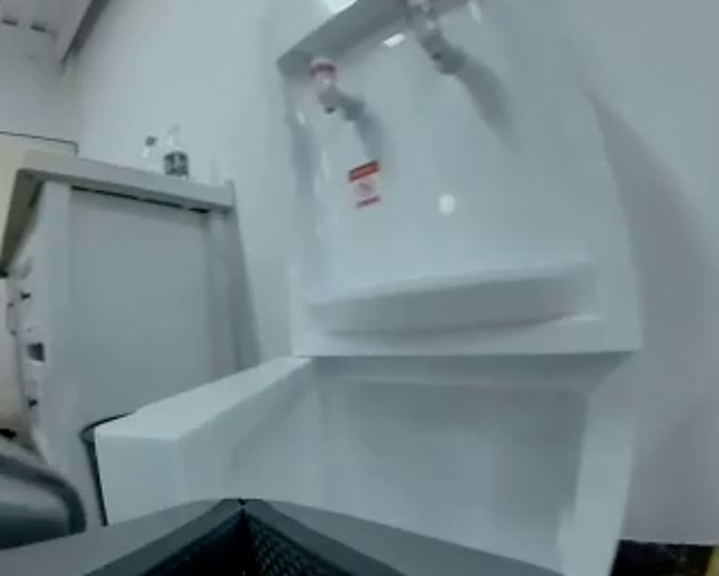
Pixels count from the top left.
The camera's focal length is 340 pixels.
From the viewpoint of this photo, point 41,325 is 44.4 cm away.
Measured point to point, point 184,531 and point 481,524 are 33.2 cm apart.
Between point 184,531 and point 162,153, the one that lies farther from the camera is point 162,153.
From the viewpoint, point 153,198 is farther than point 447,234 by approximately 34.7 cm.
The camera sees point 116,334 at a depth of 56.0 cm.
